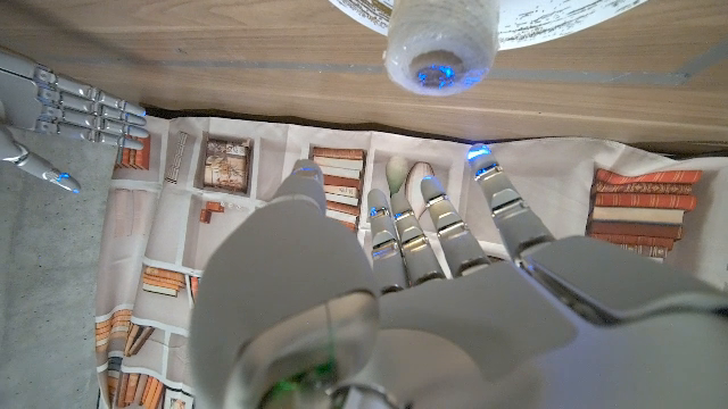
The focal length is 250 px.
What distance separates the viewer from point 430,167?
0.530 metres

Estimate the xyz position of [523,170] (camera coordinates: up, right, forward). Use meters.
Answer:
(0.077, 0.287, 0.456)

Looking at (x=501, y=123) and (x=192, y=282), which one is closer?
(x=501, y=123)

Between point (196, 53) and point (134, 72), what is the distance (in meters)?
0.255

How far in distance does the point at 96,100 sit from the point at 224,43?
256 millimetres

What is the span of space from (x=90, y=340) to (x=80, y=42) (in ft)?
3.052

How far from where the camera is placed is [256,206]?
2.131ft

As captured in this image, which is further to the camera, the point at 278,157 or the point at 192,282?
the point at 192,282

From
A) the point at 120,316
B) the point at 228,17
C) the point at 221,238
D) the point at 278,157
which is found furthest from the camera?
the point at 120,316

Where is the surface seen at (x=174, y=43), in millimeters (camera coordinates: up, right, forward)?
(232, -277, 367)

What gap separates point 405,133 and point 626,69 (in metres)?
0.340

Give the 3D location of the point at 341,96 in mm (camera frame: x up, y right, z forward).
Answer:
(191, -40, 433)

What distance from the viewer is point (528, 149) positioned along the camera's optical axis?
1.477 ft

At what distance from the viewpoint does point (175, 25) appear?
0.319 metres

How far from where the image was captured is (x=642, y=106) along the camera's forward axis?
294mm

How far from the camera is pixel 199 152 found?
0.673m

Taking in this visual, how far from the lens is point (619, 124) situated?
1.136 feet

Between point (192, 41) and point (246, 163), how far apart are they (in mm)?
324

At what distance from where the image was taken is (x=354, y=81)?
0.372 m

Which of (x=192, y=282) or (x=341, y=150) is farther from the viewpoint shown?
(x=192, y=282)

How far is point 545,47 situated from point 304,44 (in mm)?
257

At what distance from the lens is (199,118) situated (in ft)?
2.238

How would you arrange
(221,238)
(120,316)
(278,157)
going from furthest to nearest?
(120,316) → (221,238) → (278,157)
